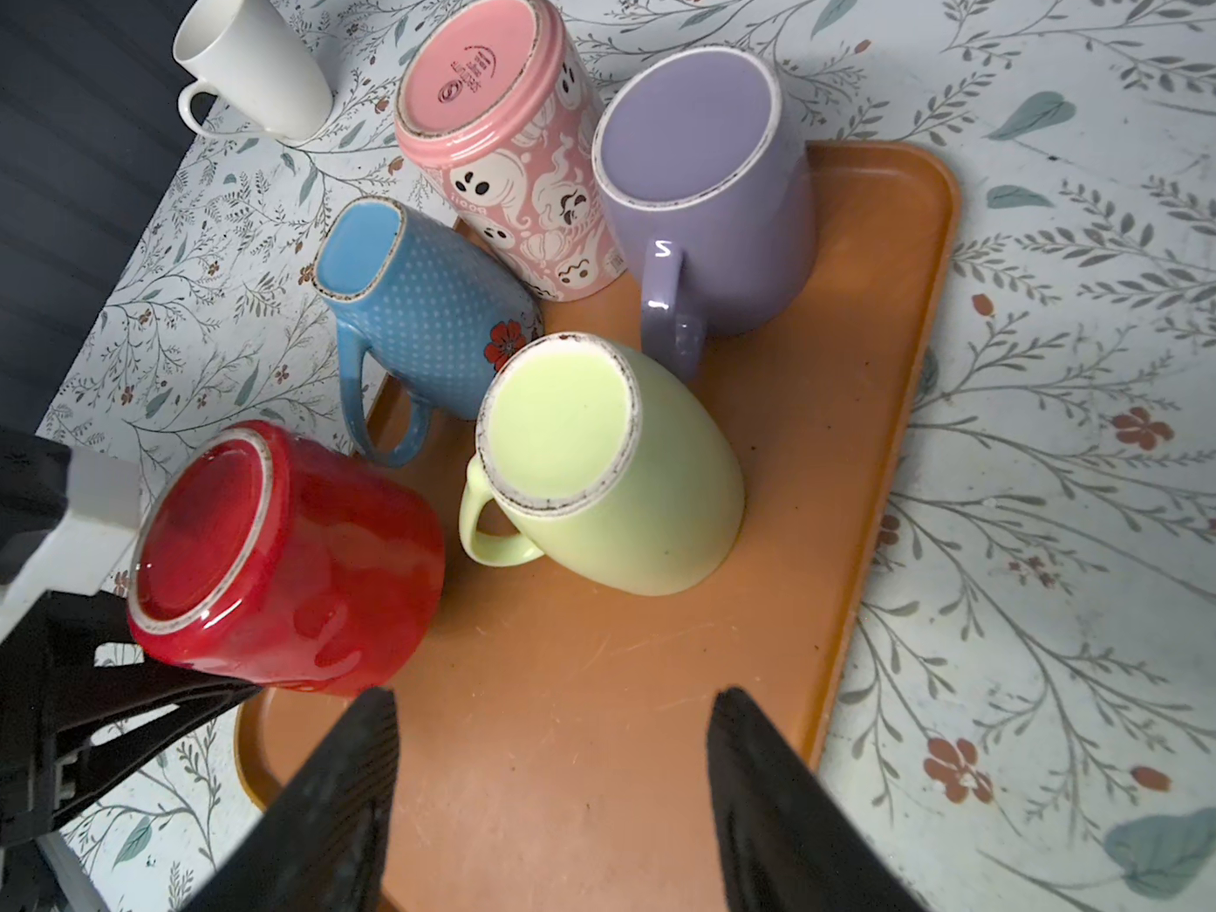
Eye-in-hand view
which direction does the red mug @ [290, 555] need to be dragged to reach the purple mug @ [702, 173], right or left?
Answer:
Right
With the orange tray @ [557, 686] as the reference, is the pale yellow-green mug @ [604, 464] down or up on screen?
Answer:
Up
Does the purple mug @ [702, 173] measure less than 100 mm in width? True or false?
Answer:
True
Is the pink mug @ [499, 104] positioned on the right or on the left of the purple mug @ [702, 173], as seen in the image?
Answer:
Left
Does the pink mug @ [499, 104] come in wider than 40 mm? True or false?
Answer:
True
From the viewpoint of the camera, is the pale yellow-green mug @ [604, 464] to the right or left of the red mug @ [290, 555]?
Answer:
Right
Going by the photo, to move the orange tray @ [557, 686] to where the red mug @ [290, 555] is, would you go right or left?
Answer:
Left
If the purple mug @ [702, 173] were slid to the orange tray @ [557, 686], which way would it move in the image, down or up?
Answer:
Down
